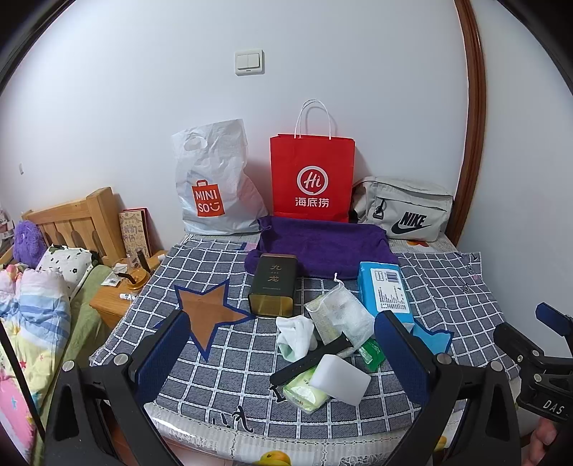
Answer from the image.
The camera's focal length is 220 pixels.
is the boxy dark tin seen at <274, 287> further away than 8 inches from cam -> Yes.
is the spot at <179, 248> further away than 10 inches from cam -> Yes.
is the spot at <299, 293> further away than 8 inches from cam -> Yes.
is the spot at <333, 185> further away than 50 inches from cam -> No.
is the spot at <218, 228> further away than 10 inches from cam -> Yes.
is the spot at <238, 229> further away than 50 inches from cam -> No.
